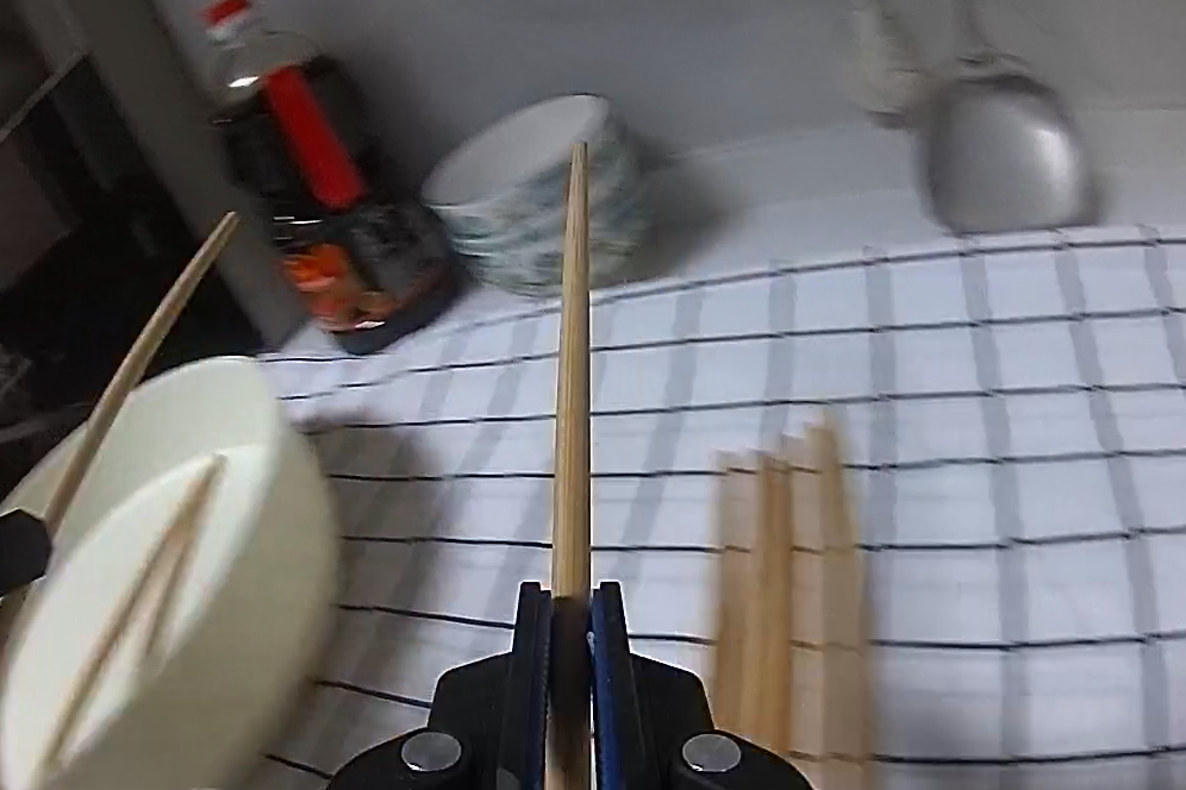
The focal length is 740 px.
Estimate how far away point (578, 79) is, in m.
0.431
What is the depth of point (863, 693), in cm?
20.1
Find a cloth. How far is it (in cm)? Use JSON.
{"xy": [1179, 615], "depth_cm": 16.6}
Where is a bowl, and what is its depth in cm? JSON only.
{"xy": [524, 223], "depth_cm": 37.6}
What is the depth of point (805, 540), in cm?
25.1
